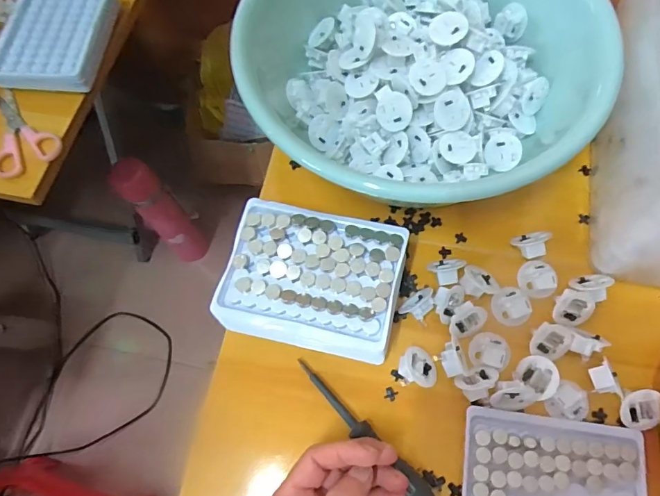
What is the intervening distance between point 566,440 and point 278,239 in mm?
260

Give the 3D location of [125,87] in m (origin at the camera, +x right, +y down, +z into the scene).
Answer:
(-0.310, -0.242, 0.695)

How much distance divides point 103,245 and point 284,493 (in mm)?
778

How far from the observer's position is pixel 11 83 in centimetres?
44.2

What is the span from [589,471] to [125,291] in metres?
0.863

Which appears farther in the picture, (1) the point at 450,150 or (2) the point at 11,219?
(2) the point at 11,219

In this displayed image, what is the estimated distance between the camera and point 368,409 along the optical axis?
0.326 metres

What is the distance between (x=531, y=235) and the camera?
36.2 centimetres

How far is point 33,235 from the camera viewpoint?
82.8 cm

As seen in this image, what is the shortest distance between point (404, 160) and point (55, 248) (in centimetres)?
74.6

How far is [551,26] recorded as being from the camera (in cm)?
38.4

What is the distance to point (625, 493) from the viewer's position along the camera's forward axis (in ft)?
0.930

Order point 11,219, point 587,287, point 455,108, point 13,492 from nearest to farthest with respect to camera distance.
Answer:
point 587,287 < point 455,108 < point 13,492 < point 11,219

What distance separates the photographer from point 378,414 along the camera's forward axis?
32.4 cm

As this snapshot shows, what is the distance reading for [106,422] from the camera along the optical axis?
2.688 feet

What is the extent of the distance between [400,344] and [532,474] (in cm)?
13.2

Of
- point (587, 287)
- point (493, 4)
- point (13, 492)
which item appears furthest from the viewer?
point (13, 492)

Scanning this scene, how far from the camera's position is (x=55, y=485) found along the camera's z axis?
0.691 meters

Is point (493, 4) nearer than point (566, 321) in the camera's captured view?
No

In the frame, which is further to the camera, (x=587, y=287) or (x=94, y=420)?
(x=94, y=420)

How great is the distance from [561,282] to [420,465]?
0.191 metres

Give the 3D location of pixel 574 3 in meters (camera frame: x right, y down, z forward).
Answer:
(0.205, -0.203, 0.363)

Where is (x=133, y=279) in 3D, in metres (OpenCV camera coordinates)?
(-0.402, 0.068, 0.909)
